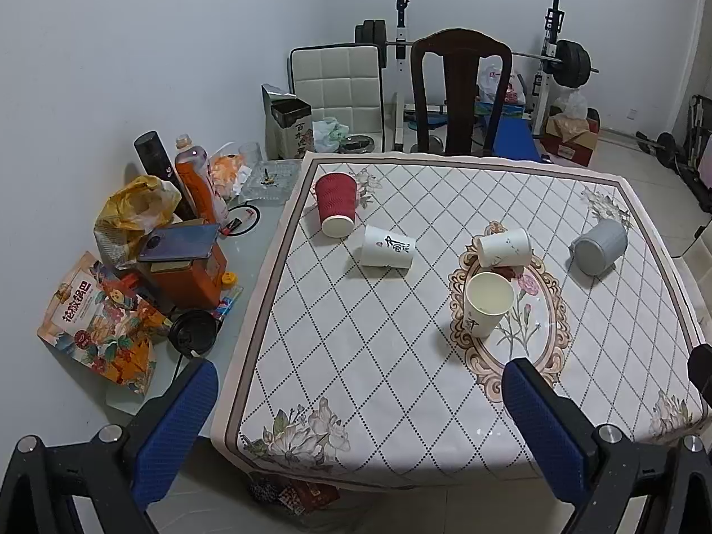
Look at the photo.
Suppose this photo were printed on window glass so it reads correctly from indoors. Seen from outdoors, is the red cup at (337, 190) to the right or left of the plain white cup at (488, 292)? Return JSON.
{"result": "right"}

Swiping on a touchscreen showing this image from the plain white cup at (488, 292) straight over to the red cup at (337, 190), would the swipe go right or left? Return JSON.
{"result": "left"}

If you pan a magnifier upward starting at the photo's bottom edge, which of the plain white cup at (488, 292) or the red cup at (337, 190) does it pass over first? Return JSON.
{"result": "the plain white cup"}

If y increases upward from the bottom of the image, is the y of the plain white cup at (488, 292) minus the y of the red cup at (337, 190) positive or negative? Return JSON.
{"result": "negative"}

